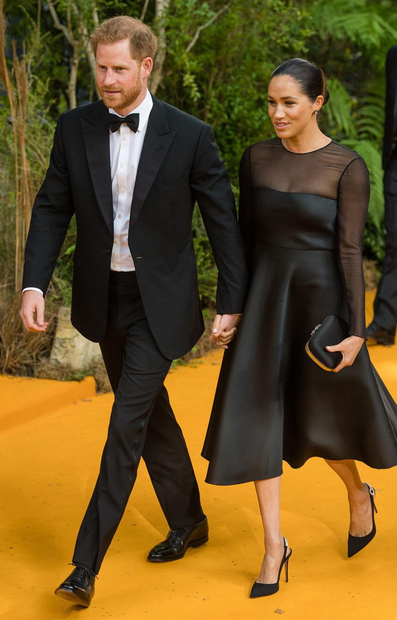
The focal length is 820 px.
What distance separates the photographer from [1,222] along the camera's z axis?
6617 millimetres

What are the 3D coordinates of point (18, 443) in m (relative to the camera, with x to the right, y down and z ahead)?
(-1.07, 0.79, 4.87)

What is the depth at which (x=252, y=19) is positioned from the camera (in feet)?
25.7

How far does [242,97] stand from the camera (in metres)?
7.94

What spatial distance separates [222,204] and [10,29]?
5.89 meters

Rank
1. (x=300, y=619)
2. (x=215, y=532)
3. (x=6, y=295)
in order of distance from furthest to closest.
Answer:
(x=6, y=295)
(x=215, y=532)
(x=300, y=619)

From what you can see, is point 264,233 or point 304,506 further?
point 304,506

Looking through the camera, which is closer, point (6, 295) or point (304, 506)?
point (304, 506)

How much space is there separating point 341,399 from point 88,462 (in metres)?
1.90

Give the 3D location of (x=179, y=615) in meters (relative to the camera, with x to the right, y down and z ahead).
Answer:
(-0.07, 1.10, 2.96)

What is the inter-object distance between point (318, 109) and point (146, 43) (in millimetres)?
675

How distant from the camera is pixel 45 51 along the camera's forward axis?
802 centimetres

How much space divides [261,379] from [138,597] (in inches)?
37.1

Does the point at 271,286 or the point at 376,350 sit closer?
the point at 271,286

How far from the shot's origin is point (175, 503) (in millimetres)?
3436

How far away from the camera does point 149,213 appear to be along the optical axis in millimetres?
3064

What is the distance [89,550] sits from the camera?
115 inches

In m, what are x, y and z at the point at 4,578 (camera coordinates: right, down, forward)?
(-0.77, 1.07, 3.25)

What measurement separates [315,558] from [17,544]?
1.29 metres

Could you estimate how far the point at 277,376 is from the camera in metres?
3.13

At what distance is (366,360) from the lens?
316cm

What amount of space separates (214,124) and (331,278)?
5166mm

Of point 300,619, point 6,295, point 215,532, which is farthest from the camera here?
point 6,295
